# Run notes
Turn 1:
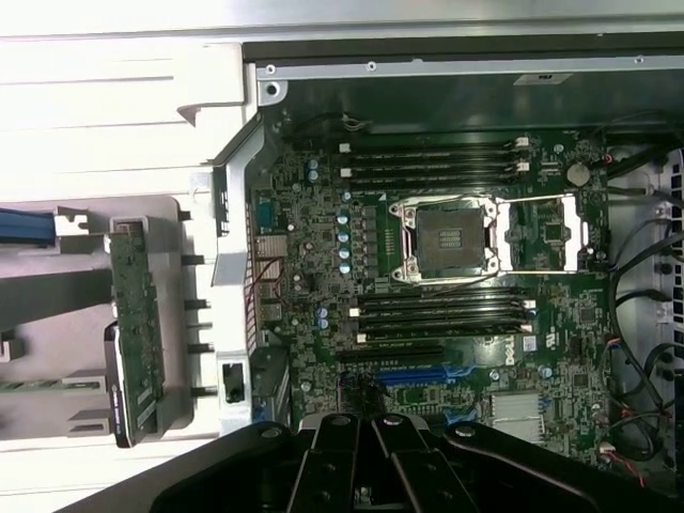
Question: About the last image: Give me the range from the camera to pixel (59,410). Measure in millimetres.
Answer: 365 millimeters

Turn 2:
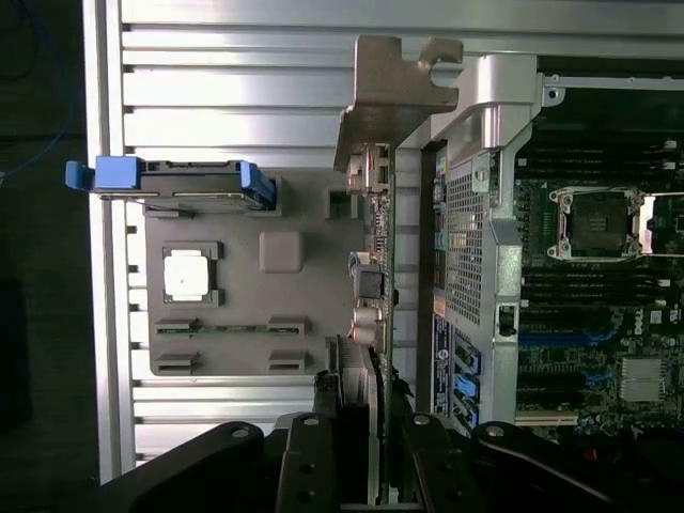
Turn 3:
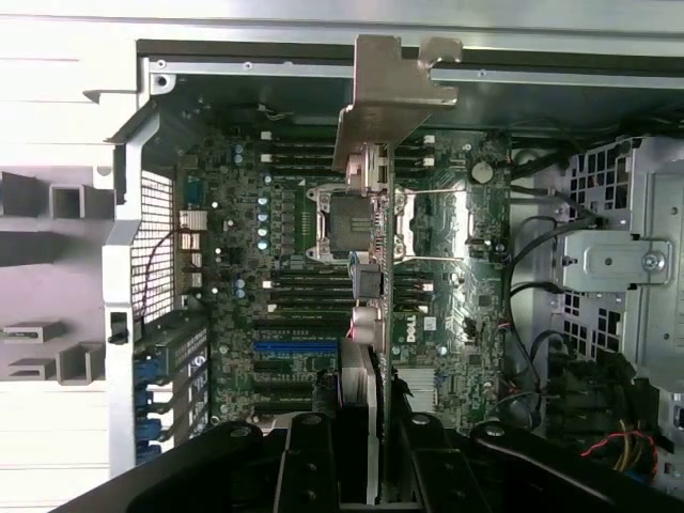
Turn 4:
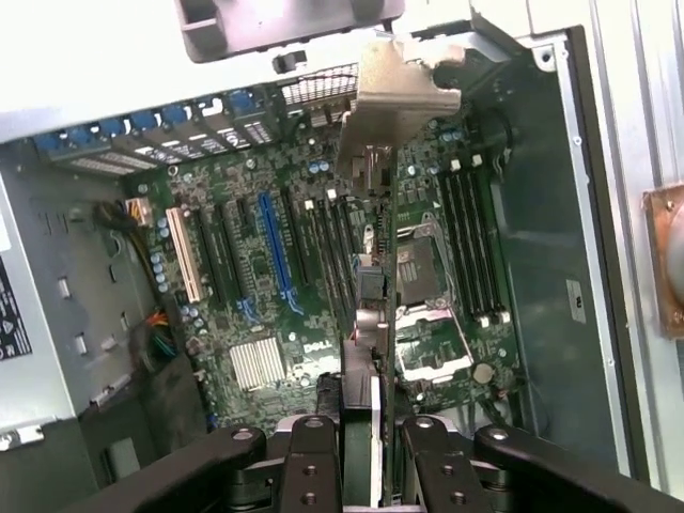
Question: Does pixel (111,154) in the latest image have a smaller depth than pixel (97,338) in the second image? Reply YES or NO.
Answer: YES

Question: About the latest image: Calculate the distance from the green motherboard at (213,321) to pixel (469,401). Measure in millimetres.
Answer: 261 millimeters

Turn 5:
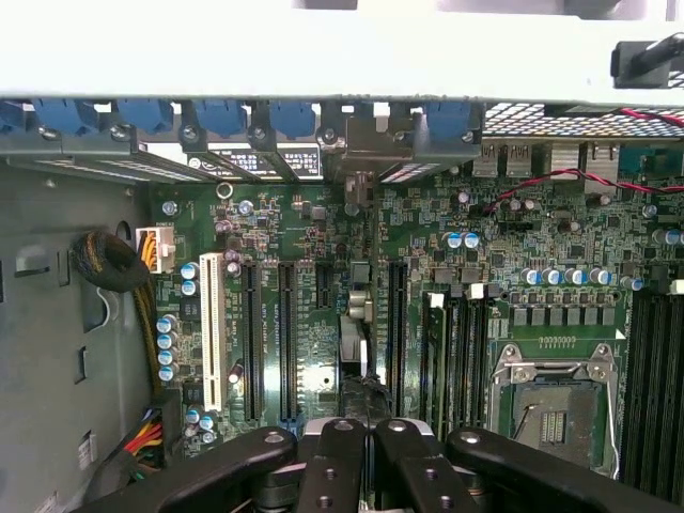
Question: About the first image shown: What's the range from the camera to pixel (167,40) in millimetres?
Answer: 367 millimeters

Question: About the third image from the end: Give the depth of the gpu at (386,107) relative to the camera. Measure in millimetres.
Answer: 101 millimeters

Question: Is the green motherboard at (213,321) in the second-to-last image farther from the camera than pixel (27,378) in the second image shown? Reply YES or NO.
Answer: NO

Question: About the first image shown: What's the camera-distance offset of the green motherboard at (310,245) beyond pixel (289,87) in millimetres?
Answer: 139 millimeters

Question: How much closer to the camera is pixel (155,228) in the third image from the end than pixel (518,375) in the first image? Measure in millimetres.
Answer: 52 millimeters

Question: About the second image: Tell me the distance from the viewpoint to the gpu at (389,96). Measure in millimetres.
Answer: 98 millimeters

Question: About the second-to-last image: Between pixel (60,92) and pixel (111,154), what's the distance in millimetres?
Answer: 159 millimeters

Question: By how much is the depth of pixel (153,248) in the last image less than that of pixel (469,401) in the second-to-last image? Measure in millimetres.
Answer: 206 millimeters

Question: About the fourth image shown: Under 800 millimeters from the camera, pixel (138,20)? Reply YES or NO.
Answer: YES

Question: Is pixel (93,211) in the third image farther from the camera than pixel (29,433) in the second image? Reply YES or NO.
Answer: NO

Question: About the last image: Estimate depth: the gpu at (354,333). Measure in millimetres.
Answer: 178 millimeters

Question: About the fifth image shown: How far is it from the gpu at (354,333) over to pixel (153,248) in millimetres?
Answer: 109 millimeters

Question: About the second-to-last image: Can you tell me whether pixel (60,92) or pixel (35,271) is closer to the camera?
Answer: pixel (35,271)

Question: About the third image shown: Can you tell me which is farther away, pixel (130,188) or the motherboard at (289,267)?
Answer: the motherboard at (289,267)

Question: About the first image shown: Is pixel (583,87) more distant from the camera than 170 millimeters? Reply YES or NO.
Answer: YES

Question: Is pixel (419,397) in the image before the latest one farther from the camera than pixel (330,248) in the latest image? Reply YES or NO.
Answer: YES

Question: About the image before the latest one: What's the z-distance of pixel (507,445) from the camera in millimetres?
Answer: 96 millimeters

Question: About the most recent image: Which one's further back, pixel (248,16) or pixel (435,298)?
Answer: pixel (435,298)

